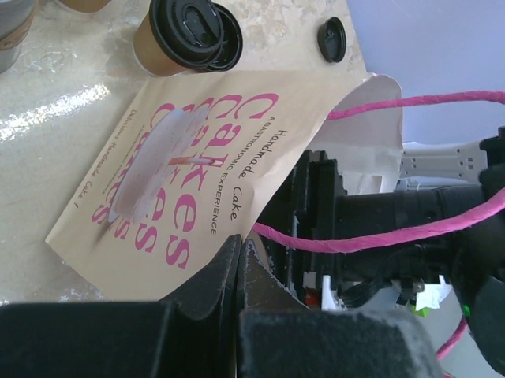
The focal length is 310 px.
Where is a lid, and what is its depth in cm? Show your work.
Location: (332, 42)
Endpoints: (331, 17), (331, 61)
Size in the image = 61 − 17 = 44 px
Actual size ≈ 9.0 cm
Depth = focal length × actual size ÷ size in the image = 310 × 9.0 ÷ 44 = 63.4 cm
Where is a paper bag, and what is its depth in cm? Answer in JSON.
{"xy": [265, 114], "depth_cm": 17.9}
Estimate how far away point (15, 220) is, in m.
0.305
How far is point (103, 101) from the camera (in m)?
0.362
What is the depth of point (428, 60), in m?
0.738
